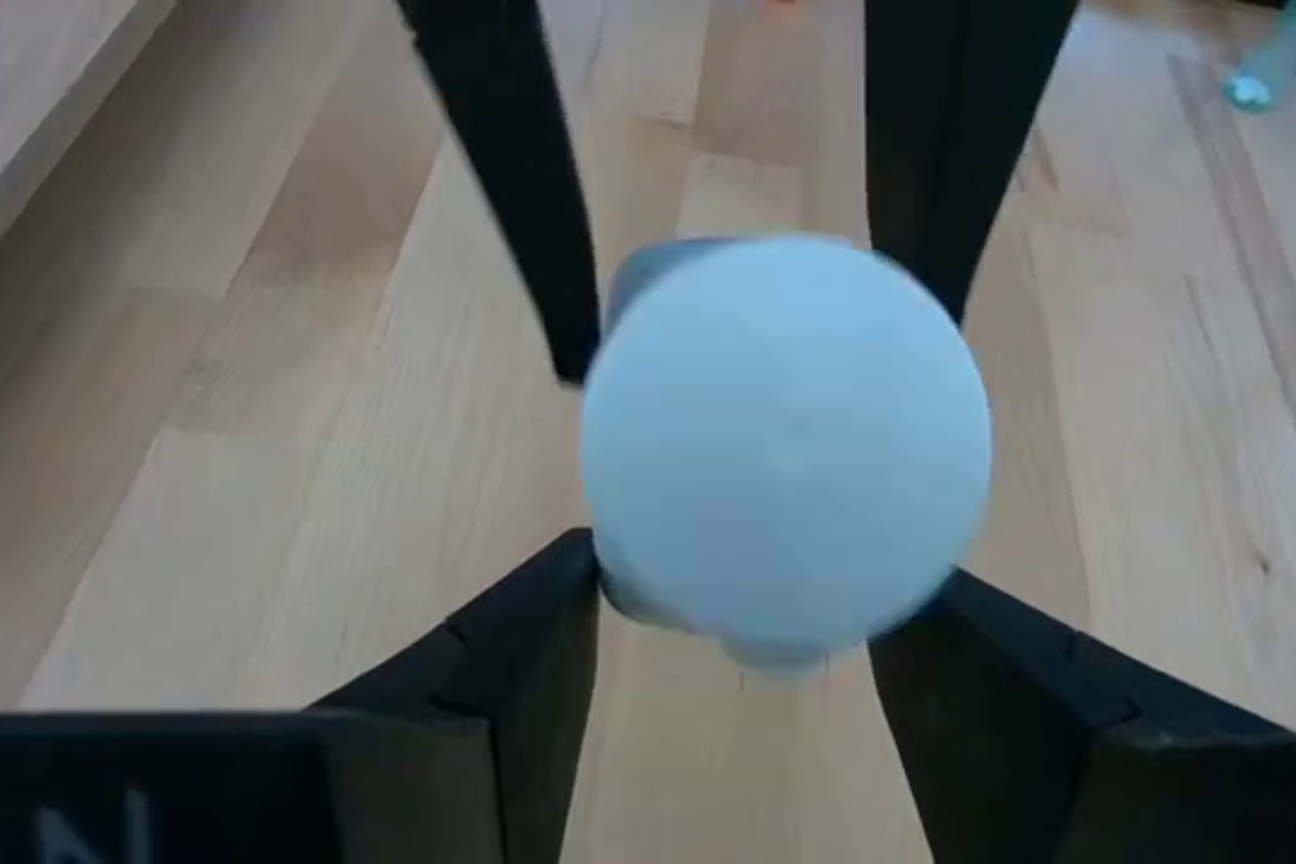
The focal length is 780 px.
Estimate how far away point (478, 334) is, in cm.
25.5
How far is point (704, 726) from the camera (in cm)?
20.3
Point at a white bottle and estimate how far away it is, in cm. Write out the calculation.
Pixel: (786, 418)
Opposite edges: (582, 453), (990, 453)
Size in pixels = 990 − 582 = 408 px
Actual size ≈ 3.8 cm
Distance = focal length × actual size ÷ size in pixels = 780 × 3.8 ÷ 408 = 7.3 cm
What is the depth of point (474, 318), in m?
0.257
